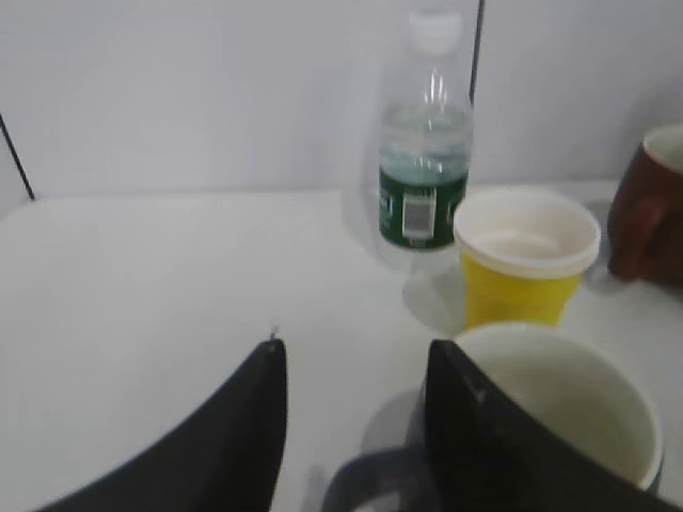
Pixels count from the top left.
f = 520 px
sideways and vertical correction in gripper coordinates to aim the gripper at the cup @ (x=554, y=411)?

right 3.3 inches and down 2.8 inches

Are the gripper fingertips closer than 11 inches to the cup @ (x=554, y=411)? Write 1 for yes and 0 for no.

1

